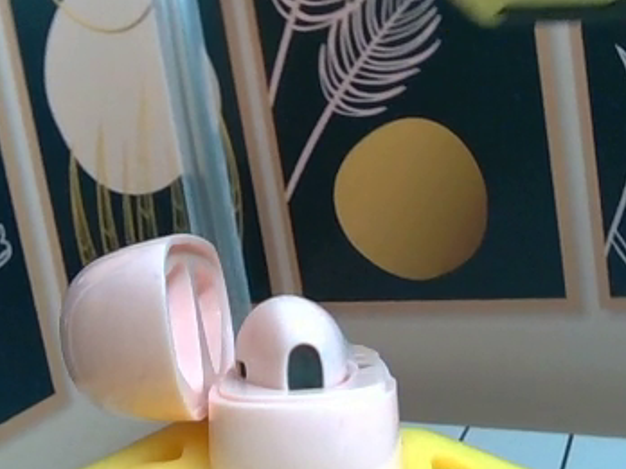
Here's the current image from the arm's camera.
What does the earbud @ (292, 345) measure across in m? A rough figure will do. Just the number.
Answer:
0.01
Range to the earbud @ (292, 345) in m? A rough figure will do. Just the number.
Answer:
0.07
